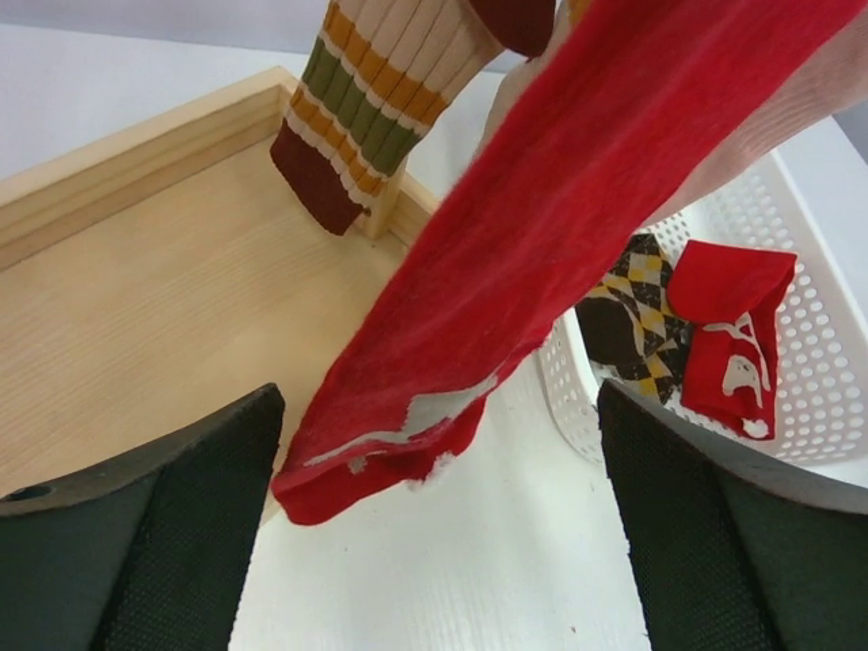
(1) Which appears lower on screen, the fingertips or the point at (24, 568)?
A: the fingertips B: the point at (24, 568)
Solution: B
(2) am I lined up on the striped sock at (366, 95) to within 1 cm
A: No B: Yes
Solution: A
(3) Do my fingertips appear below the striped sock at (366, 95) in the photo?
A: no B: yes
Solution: B
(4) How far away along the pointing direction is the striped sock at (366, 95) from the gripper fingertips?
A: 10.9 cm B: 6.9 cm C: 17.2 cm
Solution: C
